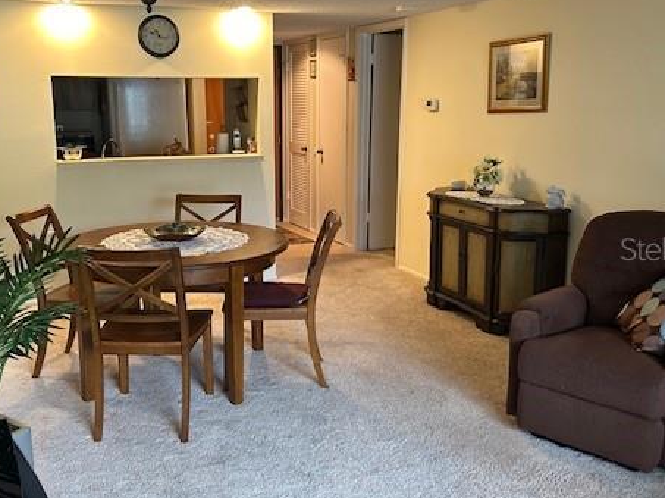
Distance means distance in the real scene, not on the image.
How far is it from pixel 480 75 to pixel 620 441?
2.86 m

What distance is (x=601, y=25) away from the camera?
385cm

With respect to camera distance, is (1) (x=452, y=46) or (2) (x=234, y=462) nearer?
(2) (x=234, y=462)

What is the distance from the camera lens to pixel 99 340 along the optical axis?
9.45ft

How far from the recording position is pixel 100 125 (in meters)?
4.95

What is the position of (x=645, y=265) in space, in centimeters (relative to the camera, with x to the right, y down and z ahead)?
(143, 7, 319)

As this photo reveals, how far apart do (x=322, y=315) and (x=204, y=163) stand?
60.2 inches

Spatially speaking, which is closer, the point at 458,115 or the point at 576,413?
the point at 576,413

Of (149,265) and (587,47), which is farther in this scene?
(587,47)

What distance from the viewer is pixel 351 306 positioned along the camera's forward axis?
488 centimetres

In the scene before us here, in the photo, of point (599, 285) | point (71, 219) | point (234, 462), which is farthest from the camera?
point (71, 219)

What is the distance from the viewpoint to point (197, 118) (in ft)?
17.2

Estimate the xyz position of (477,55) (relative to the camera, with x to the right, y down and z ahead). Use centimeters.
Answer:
(102, -136, 480)

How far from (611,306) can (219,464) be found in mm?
1932

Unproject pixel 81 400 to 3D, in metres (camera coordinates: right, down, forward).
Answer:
(-1.24, 0.75, 3.24)

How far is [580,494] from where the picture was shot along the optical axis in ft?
8.45

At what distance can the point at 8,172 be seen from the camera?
4.52 m

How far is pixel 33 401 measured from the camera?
3209 mm

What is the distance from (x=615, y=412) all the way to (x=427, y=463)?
761mm

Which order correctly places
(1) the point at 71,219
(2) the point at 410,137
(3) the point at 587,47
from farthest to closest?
(2) the point at 410,137
(1) the point at 71,219
(3) the point at 587,47

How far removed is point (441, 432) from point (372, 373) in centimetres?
71

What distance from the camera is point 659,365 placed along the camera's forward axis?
2.70 metres

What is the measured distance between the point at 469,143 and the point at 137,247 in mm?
2628
